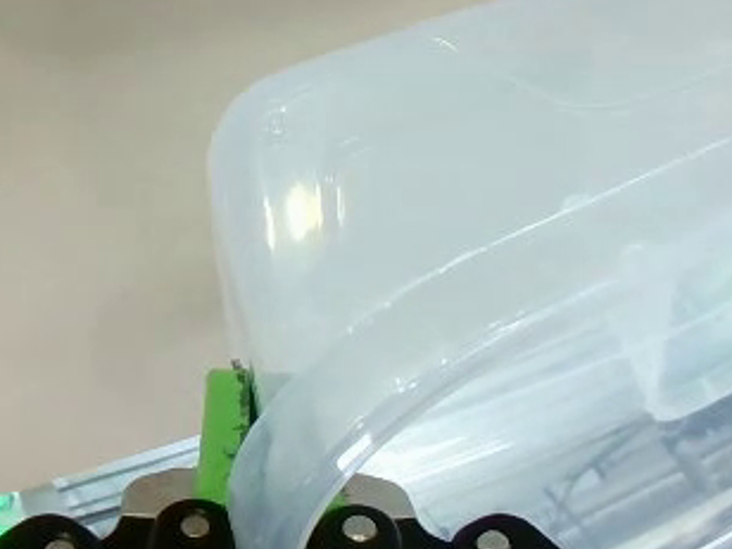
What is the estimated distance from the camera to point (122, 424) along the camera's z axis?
0.43 m

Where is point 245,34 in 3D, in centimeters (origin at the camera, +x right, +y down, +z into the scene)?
(-4.4, -9.1, 31.5)

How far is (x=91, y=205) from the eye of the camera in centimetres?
34.0

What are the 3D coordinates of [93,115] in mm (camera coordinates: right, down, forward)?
(-103, -61, 313)

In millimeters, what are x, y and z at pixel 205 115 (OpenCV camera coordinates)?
(-63, -63, 332)

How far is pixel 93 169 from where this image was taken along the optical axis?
1.079 feet

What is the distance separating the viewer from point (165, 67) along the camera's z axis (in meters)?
0.31

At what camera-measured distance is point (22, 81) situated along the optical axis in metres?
0.29

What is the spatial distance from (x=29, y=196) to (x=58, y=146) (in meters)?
0.03

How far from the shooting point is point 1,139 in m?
0.30

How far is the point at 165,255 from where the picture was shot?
0.37 metres

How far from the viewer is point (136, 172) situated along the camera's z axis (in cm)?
33.8

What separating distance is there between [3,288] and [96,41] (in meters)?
0.12

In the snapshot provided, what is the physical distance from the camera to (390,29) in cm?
33.8
